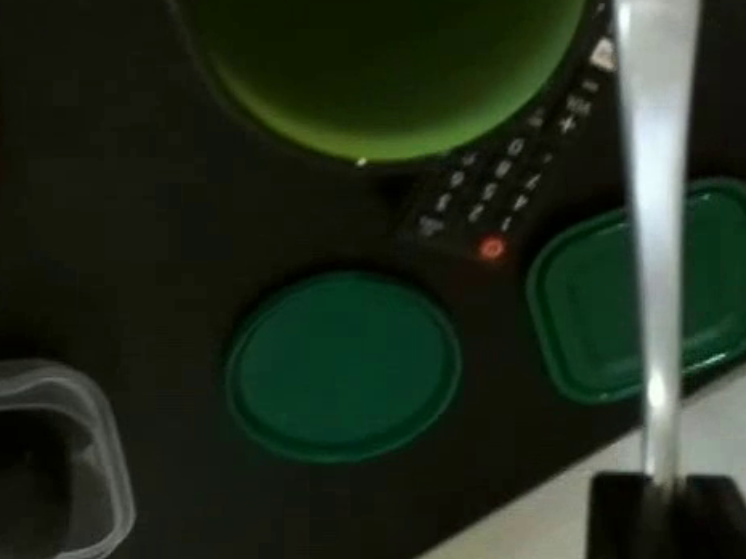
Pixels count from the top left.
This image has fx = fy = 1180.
will need to grip the green lid at 342,368, how wide is it
No need to be exact.
0.09m.
From the camera, how far is the green lid at 342,368? No need to be exact.
0.44m.
